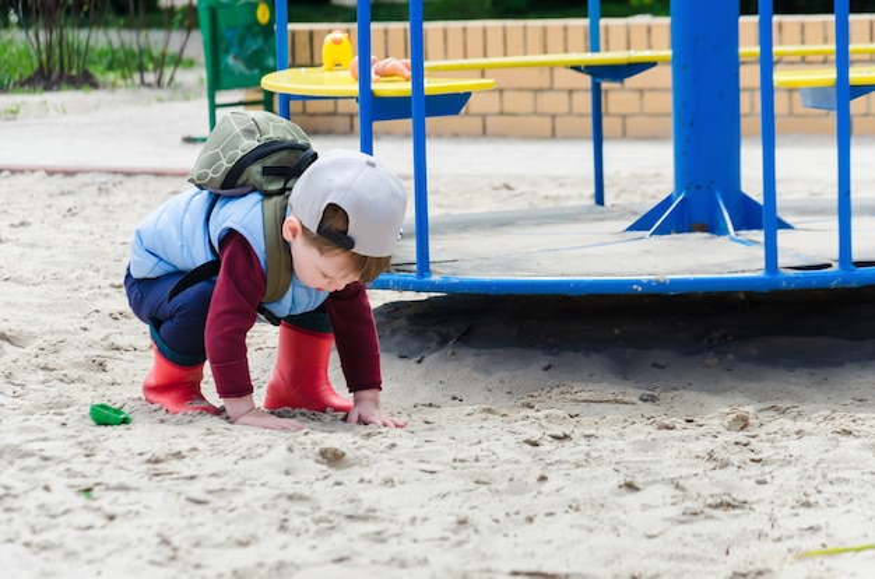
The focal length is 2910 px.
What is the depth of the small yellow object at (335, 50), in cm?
1087.5
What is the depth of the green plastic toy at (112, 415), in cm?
630.1
